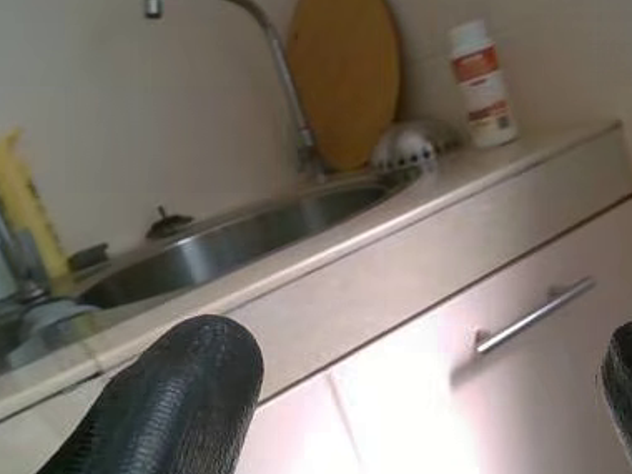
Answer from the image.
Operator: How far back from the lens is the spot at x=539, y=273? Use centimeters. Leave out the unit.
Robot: 63.1
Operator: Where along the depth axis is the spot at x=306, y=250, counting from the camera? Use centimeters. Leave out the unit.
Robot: 55.6
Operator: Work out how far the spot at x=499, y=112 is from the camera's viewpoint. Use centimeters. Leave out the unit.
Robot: 75.8
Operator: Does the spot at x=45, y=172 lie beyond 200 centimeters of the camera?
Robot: no
